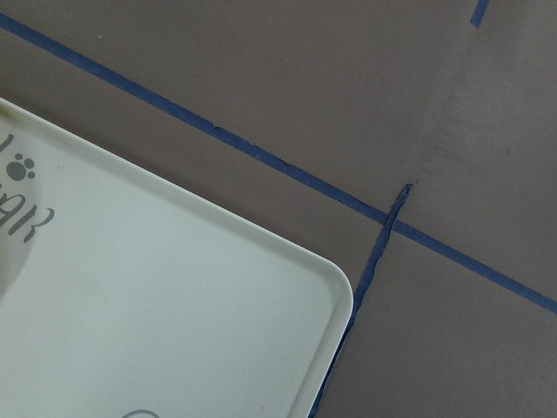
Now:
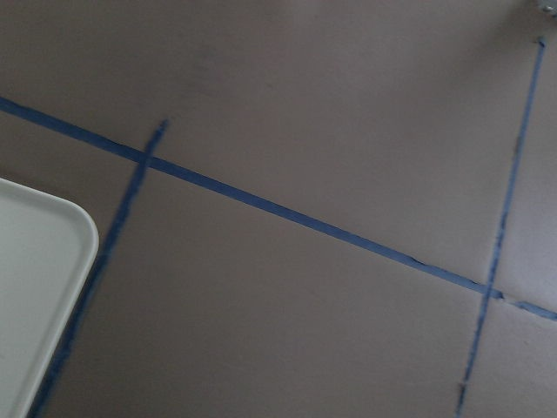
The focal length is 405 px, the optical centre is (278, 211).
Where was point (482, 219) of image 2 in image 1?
out of view
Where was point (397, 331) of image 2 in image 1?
out of view
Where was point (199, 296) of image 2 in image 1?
[434, 367]
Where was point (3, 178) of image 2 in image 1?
[272, 236]
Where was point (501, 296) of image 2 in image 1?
out of view
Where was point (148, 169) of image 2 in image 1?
[392, 232]
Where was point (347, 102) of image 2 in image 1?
out of view
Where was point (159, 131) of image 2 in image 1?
[404, 195]
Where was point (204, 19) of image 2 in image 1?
[448, 83]
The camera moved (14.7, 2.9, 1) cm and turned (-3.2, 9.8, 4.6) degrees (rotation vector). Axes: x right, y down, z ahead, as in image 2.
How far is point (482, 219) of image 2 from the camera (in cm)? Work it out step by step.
Same point in image 1: out of view, so can't triangulate
Depth by eye ~ 46.9 cm
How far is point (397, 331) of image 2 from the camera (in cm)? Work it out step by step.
Same point in image 1: out of view, so can't triangulate
Depth by eye ~ 41.7 cm
